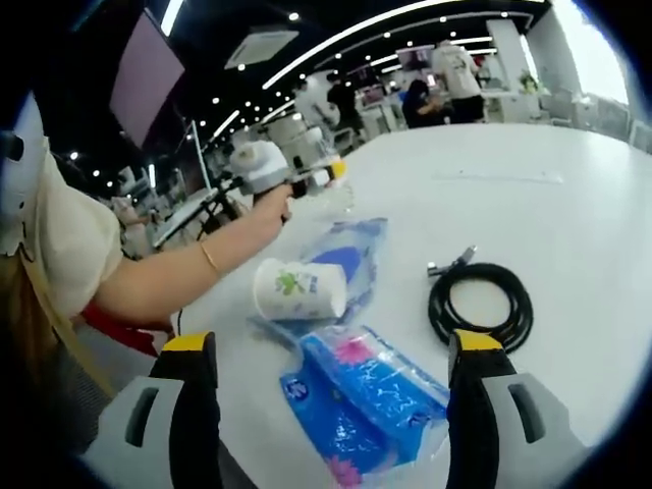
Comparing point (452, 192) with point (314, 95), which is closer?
point (452, 192)

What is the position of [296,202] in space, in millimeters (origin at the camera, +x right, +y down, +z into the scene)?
(-96, -108, 605)

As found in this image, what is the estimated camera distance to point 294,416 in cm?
14.5

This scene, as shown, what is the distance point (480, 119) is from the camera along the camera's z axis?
174.1cm

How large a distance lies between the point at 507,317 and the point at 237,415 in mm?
281

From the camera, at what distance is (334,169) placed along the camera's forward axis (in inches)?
13.93

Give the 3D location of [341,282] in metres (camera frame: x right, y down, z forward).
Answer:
(0.012, 0.044, 0.221)

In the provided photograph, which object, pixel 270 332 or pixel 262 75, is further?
pixel 262 75

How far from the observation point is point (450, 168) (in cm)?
41.2

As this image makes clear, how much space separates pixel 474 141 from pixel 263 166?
2.018ft

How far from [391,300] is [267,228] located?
7.12 inches

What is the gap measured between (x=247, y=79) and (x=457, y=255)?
15.409 ft

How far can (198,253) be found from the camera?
0.804ft

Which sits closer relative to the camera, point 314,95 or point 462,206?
point 462,206

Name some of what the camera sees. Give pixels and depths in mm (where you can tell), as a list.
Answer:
- blue tissue pack (362, 408): 111 mm
- paper cup (299, 289): 193 mm
- coiled black cable (481, 306)
- desk (571, 204)

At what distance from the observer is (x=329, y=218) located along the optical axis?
433 millimetres

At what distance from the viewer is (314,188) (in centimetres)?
32.6

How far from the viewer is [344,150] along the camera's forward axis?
2971 millimetres
